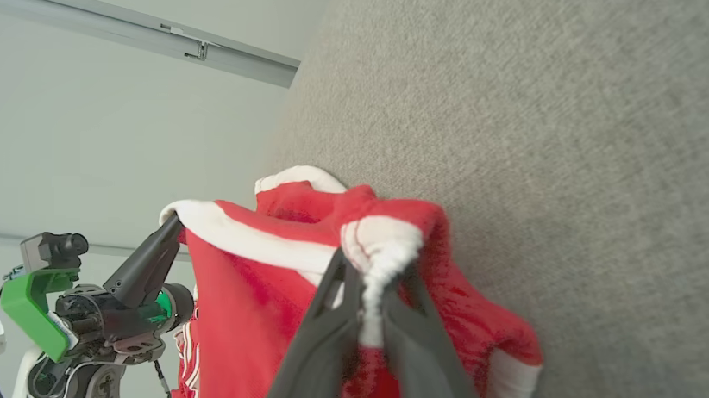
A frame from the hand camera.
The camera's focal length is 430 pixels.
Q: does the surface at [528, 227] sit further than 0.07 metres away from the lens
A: Yes
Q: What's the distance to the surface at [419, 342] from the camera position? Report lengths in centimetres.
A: 6.9 centimetres
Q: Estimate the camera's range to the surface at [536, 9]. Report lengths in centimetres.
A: 11.5 centimetres
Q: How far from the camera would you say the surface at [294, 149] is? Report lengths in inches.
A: 12.3 inches
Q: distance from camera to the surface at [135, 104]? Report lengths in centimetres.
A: 81.4 centimetres
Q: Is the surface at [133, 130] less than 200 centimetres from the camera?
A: Yes
